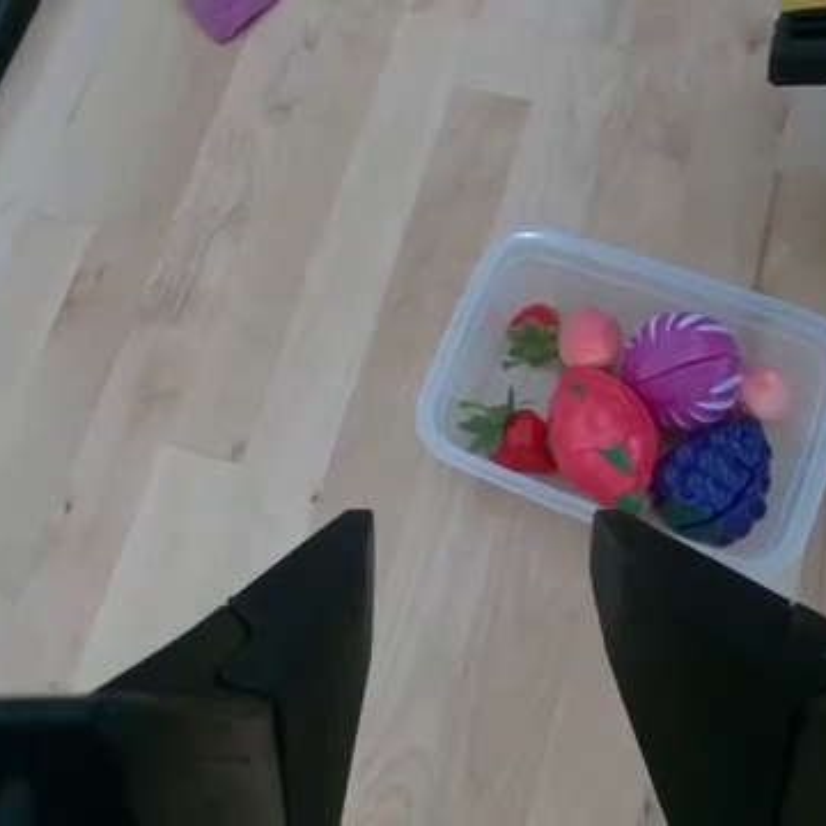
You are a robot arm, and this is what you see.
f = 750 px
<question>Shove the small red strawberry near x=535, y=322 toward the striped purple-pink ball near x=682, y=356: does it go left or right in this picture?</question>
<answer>Right.</answer>
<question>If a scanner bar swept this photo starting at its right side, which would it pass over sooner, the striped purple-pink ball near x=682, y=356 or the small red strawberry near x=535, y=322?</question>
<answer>The striped purple-pink ball.</answer>
